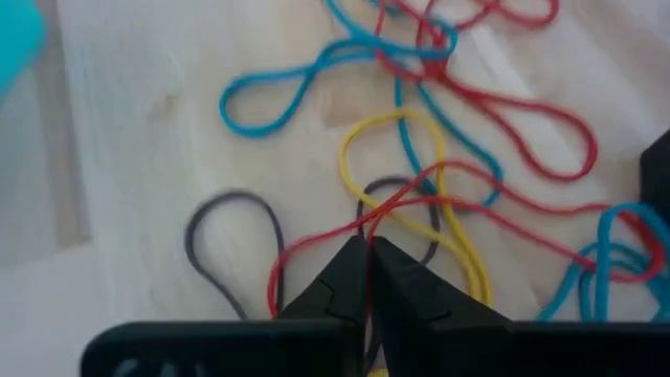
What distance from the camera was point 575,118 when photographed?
0.137 m

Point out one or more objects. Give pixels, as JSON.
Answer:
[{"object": "red rubber band", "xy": [315, 246]}, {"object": "yellow band", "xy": [419, 182]}, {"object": "grey band", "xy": [236, 236]}]

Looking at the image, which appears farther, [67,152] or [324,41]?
[324,41]

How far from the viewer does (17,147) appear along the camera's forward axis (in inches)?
4.76

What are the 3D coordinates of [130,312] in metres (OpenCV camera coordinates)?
(-0.064, 0.037, 0.103)

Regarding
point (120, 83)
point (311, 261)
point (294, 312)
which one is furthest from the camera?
point (120, 83)

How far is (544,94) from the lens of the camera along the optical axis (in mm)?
143

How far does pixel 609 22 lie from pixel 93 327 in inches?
9.67

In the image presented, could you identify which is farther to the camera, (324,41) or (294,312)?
(324,41)

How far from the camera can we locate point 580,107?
142 millimetres

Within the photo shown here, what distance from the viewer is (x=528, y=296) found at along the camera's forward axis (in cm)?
11.2

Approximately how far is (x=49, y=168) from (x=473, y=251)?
0.151 metres

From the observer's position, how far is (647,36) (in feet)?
0.524

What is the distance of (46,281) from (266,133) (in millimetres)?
85

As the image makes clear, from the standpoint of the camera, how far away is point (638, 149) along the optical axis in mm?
136

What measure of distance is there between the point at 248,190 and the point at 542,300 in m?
0.106

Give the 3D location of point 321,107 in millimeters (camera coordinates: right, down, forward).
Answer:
(-6, -33, 134)

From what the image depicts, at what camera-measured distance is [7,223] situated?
4.36 inches
